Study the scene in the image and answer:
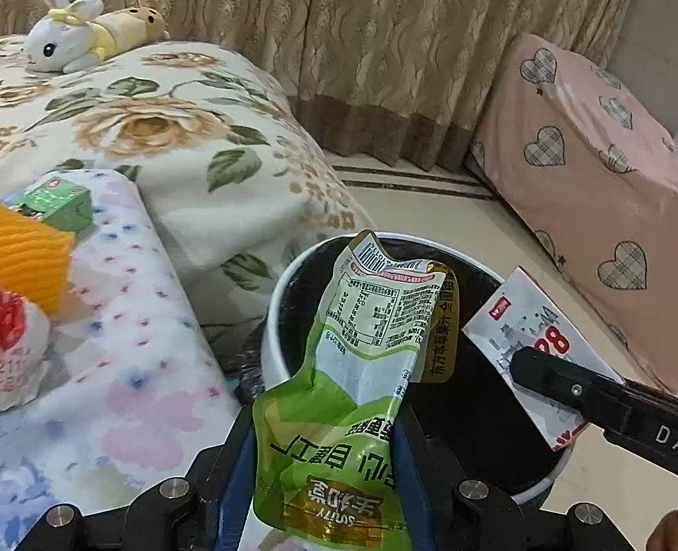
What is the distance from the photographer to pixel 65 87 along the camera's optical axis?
0.445m

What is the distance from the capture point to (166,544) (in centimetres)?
5.5

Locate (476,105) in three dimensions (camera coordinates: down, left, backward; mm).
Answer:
(-813, -647, -1675)

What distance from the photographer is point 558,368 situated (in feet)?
0.501

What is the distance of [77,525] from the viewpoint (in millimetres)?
56

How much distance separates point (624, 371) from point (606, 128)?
0.919m

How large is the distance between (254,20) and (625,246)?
1.563 m

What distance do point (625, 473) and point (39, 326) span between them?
125.6 cm

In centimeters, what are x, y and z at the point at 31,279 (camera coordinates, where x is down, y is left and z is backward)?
(-0.2, 16.6, -16.8)

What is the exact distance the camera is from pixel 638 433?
9.7 centimetres

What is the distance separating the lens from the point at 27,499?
0.119m

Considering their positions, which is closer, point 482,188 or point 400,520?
point 400,520

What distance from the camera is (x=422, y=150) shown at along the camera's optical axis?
1.778 m

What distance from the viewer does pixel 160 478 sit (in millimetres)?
152

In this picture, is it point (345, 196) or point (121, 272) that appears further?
point (345, 196)

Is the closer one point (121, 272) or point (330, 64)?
point (121, 272)

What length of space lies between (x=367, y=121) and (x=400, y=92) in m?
0.197

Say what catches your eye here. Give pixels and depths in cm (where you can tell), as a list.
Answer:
- green spouted drink pouch (362, 381): 11.7 cm
- black liner (492, 417)
- green carton (60, 204): 23.7 cm
- orange ridged chip (11, 252): 15.9 cm
